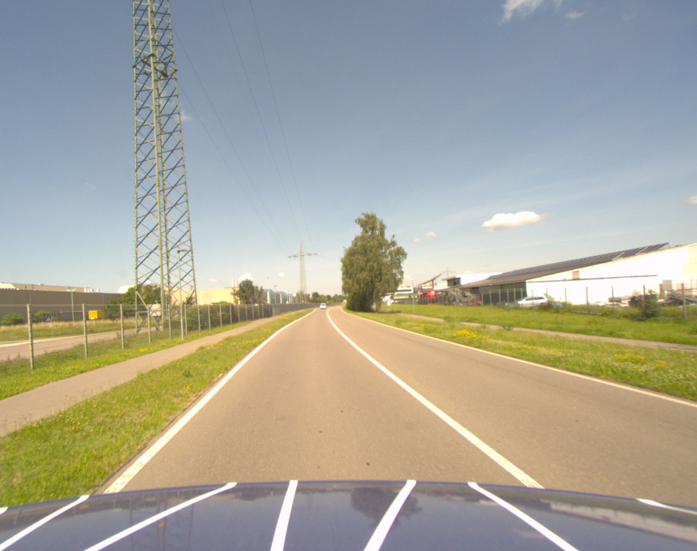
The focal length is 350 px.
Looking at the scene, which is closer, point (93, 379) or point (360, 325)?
point (93, 379)

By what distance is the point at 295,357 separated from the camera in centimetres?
1077

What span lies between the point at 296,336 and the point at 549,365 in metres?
11.6

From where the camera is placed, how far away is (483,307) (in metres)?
48.0

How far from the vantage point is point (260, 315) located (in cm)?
4128

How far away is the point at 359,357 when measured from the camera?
34.7ft

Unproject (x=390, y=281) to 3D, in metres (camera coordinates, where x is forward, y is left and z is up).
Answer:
(51.47, -5.53, -0.89)

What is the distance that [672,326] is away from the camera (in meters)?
22.7

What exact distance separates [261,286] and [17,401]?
126ft

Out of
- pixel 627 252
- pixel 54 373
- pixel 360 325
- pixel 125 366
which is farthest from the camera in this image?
pixel 627 252

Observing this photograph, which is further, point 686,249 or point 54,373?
point 686,249

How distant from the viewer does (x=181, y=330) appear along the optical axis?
21413mm

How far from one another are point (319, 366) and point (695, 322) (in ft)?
78.3

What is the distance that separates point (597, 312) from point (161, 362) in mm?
31533

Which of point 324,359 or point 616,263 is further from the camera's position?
point 616,263

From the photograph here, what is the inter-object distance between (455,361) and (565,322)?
70.4 feet

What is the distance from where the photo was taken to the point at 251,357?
1075cm

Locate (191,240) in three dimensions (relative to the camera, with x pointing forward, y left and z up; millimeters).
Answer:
(30533, 14533, 3313)

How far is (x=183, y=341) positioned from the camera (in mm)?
17119

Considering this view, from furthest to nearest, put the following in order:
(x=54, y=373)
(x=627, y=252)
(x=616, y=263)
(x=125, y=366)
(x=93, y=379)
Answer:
(x=627, y=252), (x=616, y=263), (x=125, y=366), (x=54, y=373), (x=93, y=379)

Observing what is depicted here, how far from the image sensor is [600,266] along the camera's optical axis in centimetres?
4971

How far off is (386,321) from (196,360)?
18251 mm

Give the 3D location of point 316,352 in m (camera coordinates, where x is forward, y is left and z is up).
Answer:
(11.64, 1.15, -2.63)
